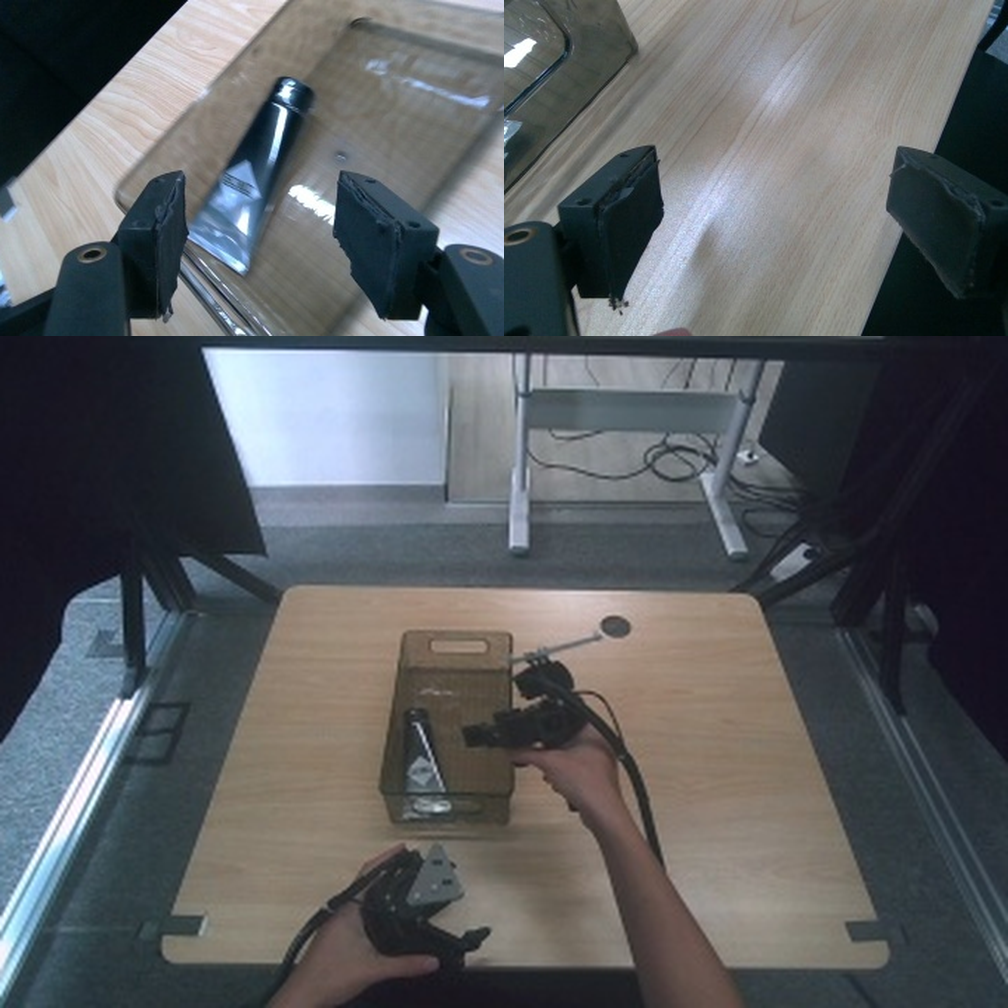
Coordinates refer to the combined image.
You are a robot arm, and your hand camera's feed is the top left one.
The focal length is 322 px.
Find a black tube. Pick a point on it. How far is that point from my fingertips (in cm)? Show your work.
Where the fingertips would meet: pixel (258, 202), depth ≈ 11.2 cm
Black tube: pixel (256, 174), depth ≈ 23.6 cm
Forward = object depth - fingertip depth = 23.6 - 11.2 = 12.4 cm
Right of the fingertips ≈ 0.9 cm
Down from the fingertips ≈ -1.2 cm
Total distance = √(forward² + right² + down²) = √(12.4² + 0.9² + (-1.2)²) = 12.5 cm
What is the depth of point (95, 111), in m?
0.398
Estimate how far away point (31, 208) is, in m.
0.365
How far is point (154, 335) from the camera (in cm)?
24.2
